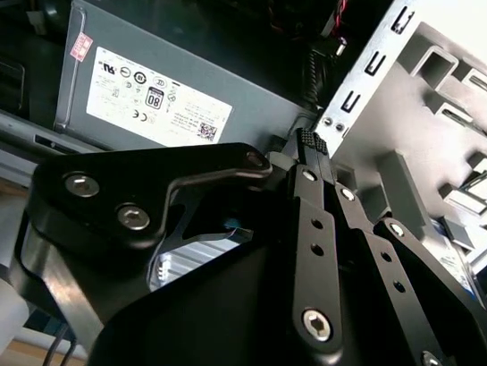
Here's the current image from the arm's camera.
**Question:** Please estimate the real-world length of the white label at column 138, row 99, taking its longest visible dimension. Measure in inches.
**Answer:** 3.0 in

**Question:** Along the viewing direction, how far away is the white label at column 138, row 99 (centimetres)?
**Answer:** 20.2 cm

